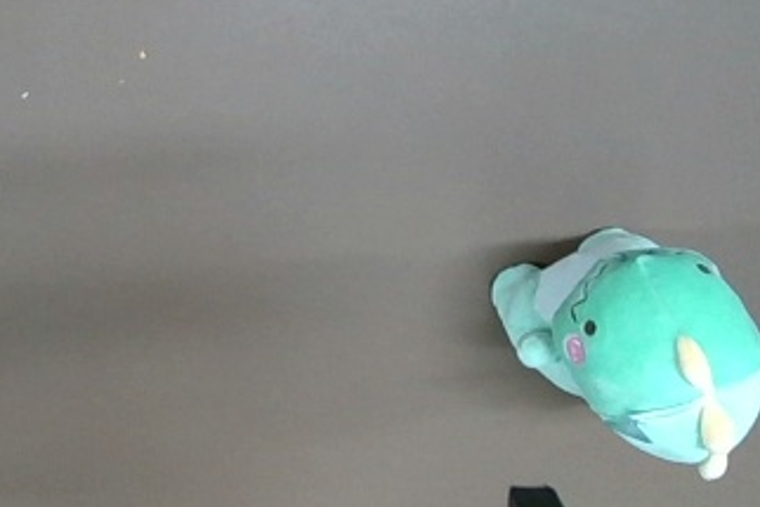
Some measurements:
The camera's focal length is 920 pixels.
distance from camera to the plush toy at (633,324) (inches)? Roughly 18.2 inches.
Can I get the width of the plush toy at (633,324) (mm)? I'd estimate 98 millimetres.
